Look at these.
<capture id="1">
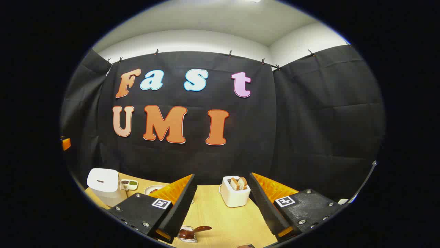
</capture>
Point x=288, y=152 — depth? 75.0 centimetres
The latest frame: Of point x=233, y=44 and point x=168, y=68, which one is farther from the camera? point x=233, y=44
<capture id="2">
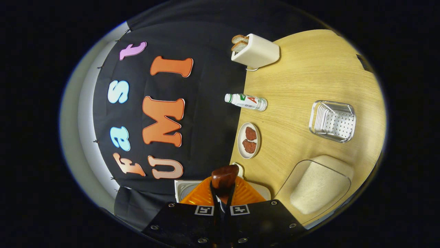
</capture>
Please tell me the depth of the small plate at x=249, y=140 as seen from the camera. 57.8 centimetres
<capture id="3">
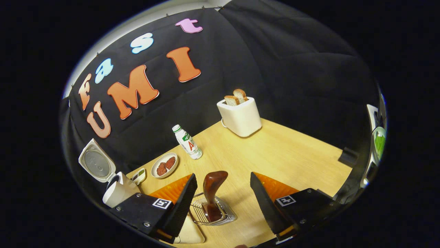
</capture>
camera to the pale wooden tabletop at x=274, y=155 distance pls 32.4 centimetres
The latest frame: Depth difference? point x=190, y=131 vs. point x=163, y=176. 36.0 centimetres
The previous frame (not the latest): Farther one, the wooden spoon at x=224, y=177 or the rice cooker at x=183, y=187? the rice cooker
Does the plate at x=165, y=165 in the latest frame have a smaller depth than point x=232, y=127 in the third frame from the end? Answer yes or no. yes
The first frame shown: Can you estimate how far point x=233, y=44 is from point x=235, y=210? 182.1 centimetres
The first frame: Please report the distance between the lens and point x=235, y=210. 44.0 centimetres
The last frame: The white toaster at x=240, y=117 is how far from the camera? 41.8 centimetres
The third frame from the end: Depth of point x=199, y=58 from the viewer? 83.4 centimetres
